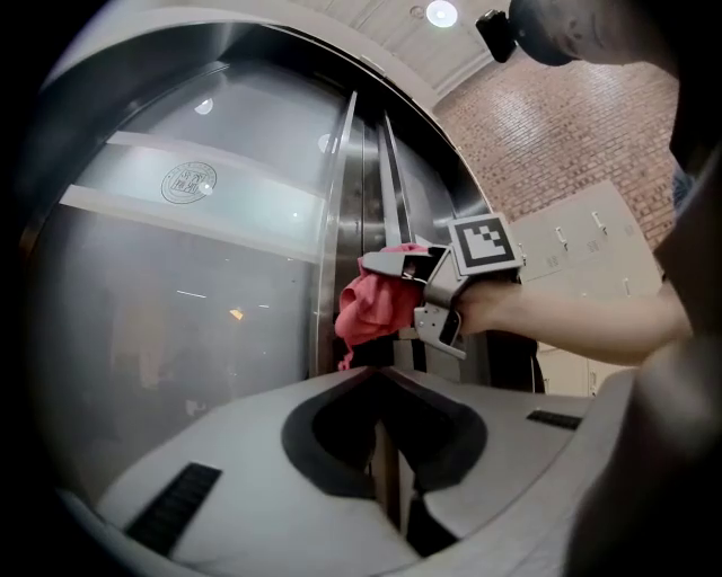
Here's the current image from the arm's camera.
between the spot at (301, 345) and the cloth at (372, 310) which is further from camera The spot at (301, 345)
